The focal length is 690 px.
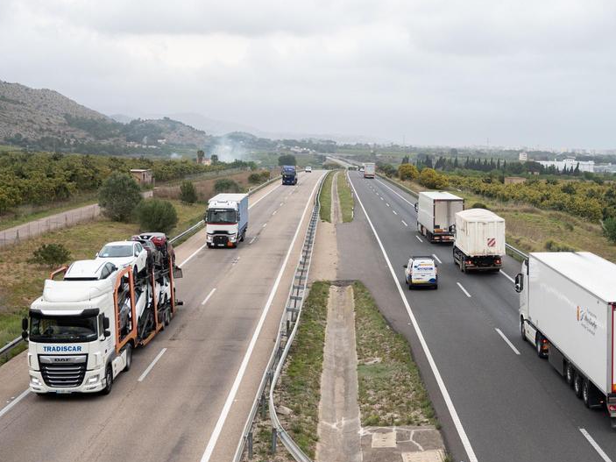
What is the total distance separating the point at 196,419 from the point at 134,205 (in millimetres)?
44316

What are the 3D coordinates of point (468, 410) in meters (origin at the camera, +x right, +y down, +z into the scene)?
(4.07, 4.55, 17.40)

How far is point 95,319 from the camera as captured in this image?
1805cm

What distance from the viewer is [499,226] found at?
3508cm

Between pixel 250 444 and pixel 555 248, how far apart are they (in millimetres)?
32085

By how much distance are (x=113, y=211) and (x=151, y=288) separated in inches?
1452

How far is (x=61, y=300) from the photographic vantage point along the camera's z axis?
712 inches

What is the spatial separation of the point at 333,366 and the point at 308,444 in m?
7.28

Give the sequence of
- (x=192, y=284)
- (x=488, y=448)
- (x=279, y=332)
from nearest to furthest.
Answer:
(x=488, y=448)
(x=279, y=332)
(x=192, y=284)

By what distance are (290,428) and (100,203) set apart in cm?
4737

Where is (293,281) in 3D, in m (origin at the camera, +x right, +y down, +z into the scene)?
(-0.66, 2.31, 31.43)

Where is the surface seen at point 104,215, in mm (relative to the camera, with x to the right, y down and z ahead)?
(-17430, -1376, 60131)

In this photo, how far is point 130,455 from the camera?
15.0 meters

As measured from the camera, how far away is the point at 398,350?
75.2 ft

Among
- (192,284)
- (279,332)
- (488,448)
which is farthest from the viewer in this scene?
(192,284)

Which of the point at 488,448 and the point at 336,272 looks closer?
the point at 488,448

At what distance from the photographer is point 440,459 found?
48.2 feet

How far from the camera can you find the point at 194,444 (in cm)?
1550

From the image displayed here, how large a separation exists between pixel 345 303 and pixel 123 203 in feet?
108

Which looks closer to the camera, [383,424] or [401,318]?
[383,424]

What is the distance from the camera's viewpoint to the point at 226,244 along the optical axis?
45387 millimetres

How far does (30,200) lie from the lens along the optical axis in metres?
63.6

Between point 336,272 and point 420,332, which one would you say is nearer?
point 420,332
